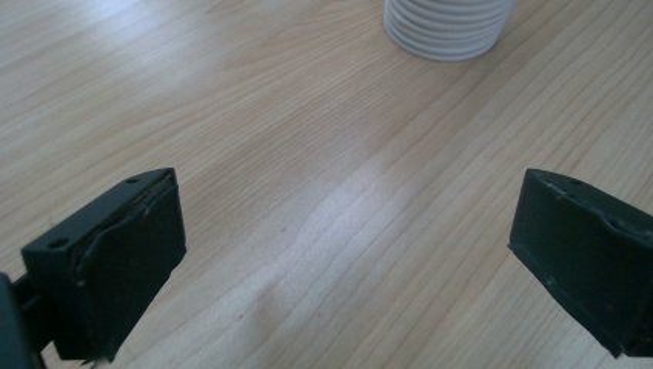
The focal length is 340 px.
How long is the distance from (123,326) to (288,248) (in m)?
0.083

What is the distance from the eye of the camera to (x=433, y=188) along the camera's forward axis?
0.519ft

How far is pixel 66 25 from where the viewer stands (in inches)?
8.91

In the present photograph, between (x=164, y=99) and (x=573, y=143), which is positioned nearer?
(x=573, y=143)

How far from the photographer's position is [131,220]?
0.069 m

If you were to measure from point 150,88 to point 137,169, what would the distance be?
56 millimetres

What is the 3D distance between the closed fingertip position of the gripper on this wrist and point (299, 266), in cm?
5.1

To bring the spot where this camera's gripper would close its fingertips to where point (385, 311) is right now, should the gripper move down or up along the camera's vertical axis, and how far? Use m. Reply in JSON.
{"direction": "down", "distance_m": 0.049}

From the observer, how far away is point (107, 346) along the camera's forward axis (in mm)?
63

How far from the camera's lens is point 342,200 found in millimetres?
157

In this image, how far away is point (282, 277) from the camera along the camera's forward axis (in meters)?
0.142

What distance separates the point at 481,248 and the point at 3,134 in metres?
0.254

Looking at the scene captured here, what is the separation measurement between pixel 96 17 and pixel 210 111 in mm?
128

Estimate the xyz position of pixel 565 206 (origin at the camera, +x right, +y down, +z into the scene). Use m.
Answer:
(0.053, 0.005, 0.073)

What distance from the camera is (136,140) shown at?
0.584 feet

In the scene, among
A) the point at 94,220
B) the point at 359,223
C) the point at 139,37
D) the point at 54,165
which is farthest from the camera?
the point at 139,37

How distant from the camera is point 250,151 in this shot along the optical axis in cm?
17.2

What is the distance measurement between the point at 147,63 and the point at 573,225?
0.228 m

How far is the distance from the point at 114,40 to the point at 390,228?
21.4 cm

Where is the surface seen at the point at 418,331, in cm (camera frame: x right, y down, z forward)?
(3.6, 5.7, 13.0)

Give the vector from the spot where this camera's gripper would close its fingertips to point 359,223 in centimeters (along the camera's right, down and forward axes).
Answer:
(0.5, 1.6, 4.0)

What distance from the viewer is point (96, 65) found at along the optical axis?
0.207 meters

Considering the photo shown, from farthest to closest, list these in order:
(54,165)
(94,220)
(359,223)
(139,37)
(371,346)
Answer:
(139,37)
(54,165)
(359,223)
(371,346)
(94,220)

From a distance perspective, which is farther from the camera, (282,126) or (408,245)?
(282,126)

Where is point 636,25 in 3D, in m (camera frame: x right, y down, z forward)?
(0.192, -0.099, 0.206)

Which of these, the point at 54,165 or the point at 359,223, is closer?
the point at 359,223

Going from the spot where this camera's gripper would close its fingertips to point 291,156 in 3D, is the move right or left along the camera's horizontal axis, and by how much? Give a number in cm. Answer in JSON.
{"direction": "left", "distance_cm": 2.7}
